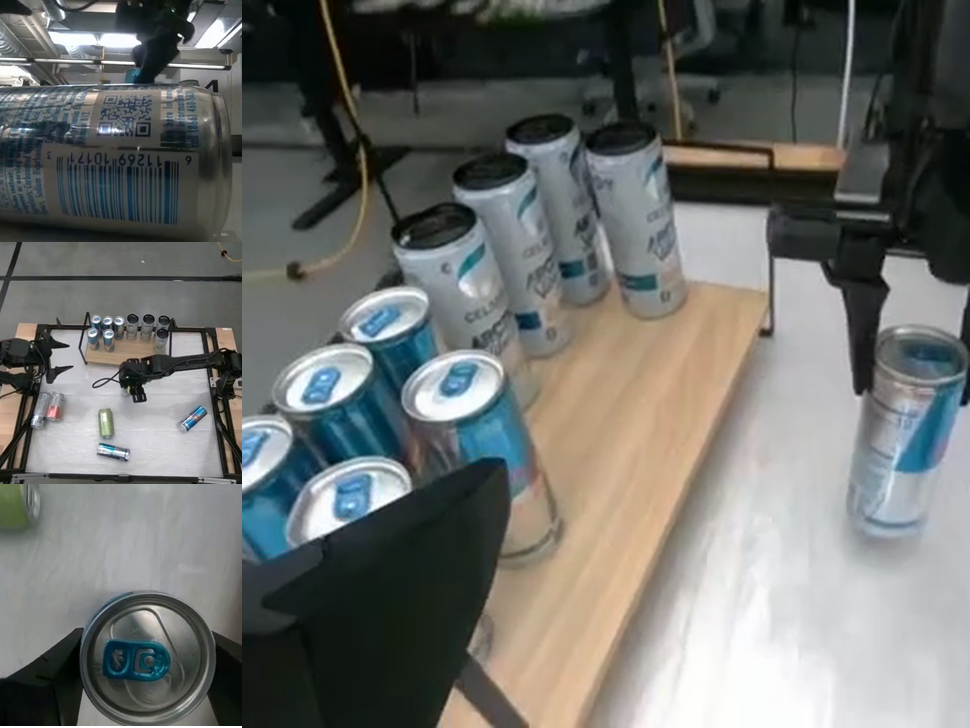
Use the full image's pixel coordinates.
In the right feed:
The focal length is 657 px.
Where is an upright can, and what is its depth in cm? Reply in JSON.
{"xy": [906, 429], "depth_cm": 36.3}
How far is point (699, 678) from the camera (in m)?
0.384
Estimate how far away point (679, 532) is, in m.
0.459
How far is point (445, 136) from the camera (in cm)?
324.6
